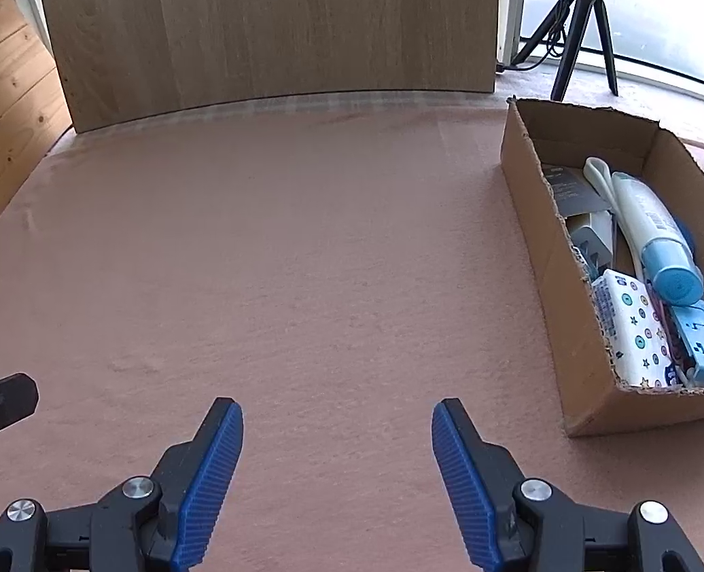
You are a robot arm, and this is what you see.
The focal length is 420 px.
What's the depth of the spot at pixel [64, 410] in this frame? No need to be exact.
Answer:
221 millimetres
Pick the farther one: the spot at pixel [603, 128] or the spot at pixel [666, 258].
Answer:
the spot at pixel [603, 128]
The spot at pixel [603, 128] from the spot at pixel [688, 348], distance? No need to be exact.
Answer:
226 millimetres
